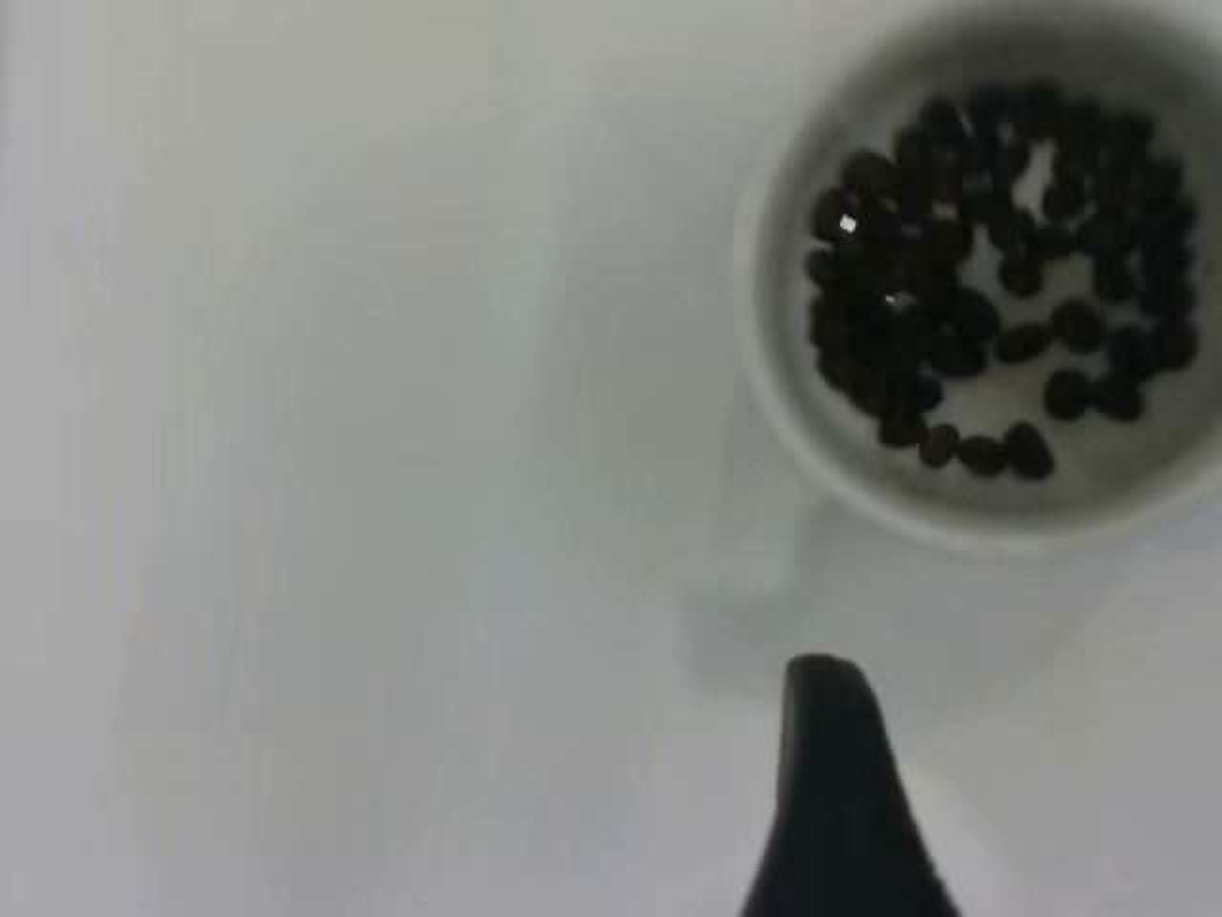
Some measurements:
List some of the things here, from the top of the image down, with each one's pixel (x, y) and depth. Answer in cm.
dark coffee bean: [1020, 276]; 24.3 cm
dark coffee bean: [1114, 281]; 23.8 cm
dark coffee bean: [976, 319]; 24.6 cm
dark coffee bean: [1077, 325]; 24.0 cm
dark coffee bean: [1022, 342]; 24.4 cm
dark coffee bean: [1175, 342]; 23.6 cm
dark coffee bean: [951, 358]; 24.8 cm
dark coffee bean: [928, 390]; 25.0 cm
dark coffee bean: [1066, 392]; 24.2 cm
dark coffee bean: [1116, 398]; 24.0 cm
dark coffee bean: [940, 444]; 25.1 cm
dark coffee bean: [1028, 451]; 24.5 cm
dark coffee bean: [984, 455]; 24.9 cm

